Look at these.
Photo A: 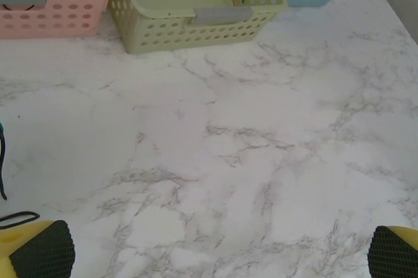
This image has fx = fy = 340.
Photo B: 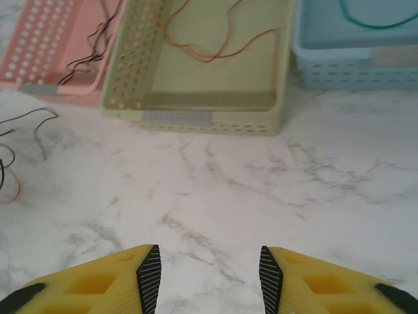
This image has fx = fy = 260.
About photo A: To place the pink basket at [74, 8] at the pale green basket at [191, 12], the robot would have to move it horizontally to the right in the image.
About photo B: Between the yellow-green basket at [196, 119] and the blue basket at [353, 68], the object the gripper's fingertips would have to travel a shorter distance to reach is the yellow-green basket.
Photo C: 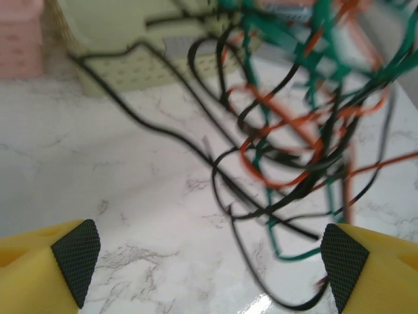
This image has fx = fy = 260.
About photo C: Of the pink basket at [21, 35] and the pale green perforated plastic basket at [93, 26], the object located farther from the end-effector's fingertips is the pale green perforated plastic basket.
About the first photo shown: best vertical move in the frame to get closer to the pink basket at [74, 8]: up
